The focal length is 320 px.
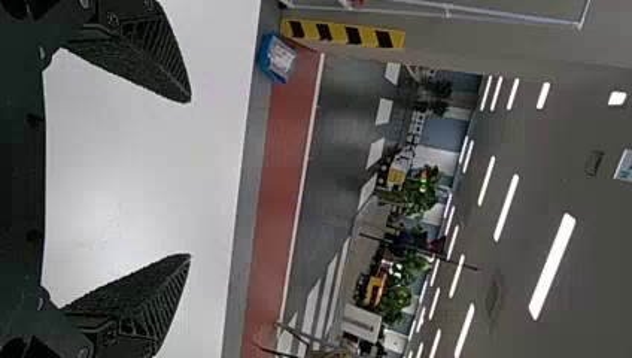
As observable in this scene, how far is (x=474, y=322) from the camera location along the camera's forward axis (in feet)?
19.17

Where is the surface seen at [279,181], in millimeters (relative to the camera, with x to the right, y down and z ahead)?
(-304, 30, 2682)

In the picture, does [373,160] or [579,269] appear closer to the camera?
[579,269]

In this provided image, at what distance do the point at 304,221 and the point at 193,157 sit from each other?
3300mm

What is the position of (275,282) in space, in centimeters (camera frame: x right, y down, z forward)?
(-40.4, 103.0, 316.5)

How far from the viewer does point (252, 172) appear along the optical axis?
221.7 cm

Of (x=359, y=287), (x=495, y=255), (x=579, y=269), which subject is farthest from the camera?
(x=359, y=287)

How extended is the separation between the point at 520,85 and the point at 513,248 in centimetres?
390.1

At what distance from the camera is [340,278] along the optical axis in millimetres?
6581

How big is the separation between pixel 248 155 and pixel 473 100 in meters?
12.43

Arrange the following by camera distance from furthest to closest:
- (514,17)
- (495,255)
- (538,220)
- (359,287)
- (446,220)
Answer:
1. (446,220)
2. (359,287)
3. (495,255)
4. (538,220)
5. (514,17)

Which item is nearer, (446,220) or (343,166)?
(343,166)

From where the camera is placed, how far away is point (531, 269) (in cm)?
409.4

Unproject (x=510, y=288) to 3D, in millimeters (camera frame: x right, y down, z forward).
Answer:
(2805, 1603, 4620)

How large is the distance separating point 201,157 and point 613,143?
12.981 feet

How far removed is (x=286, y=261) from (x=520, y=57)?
2656 mm

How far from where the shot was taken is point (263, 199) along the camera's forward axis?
247.0cm

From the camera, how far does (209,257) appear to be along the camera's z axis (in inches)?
19.27

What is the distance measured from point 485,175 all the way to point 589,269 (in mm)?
5687

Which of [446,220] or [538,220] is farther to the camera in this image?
[446,220]

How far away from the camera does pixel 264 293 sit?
2967mm

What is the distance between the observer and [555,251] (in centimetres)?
348.8

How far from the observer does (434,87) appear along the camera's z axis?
12620 millimetres
